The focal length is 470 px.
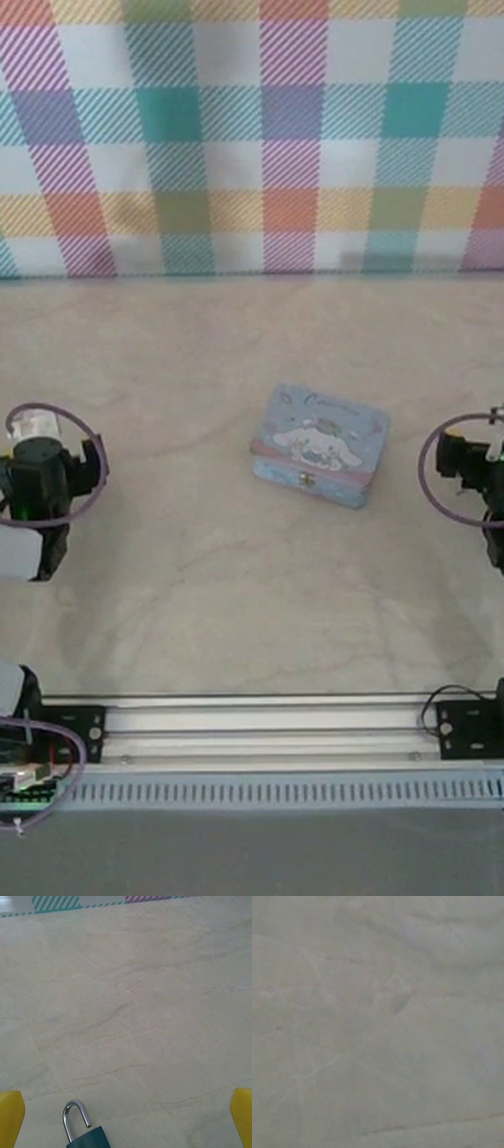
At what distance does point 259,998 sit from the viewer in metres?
0.174

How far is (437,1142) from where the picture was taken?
0.155m

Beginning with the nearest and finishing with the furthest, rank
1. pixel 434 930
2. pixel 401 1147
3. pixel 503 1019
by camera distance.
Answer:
pixel 401 1147 < pixel 503 1019 < pixel 434 930

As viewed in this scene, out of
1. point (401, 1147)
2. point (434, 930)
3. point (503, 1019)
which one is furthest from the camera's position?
point (434, 930)

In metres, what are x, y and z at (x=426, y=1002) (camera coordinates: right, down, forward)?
(0.018, -0.007, 0.183)

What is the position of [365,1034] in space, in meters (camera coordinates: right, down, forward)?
(-0.005, 0.005, 0.172)

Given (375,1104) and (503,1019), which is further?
(503,1019)

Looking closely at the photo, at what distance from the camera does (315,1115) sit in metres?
0.153

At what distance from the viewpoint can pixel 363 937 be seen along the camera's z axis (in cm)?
19.7

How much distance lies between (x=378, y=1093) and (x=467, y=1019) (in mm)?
46

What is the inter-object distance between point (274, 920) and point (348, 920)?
3.2cm

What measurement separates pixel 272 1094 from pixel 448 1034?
6.6cm

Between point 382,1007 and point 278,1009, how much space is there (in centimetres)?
3.9

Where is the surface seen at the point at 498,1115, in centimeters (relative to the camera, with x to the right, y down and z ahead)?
(3.8, 3.0, 16.3)

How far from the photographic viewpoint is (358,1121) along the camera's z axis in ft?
0.507

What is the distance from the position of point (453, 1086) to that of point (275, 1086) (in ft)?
0.196

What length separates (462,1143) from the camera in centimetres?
15.6

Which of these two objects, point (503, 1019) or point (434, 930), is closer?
point (503, 1019)

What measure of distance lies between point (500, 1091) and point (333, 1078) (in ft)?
0.183

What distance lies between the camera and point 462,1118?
160mm

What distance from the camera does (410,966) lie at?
19.1 centimetres

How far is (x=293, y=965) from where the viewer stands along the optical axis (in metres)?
0.184
